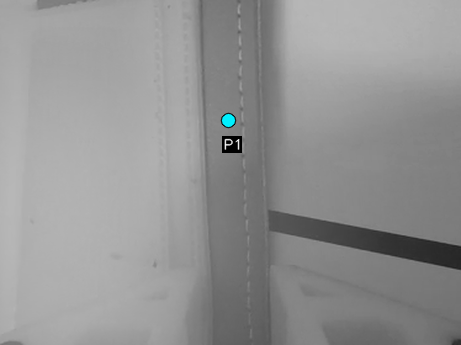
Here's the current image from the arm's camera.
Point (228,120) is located 0.033 m from the end effector's fingertips.
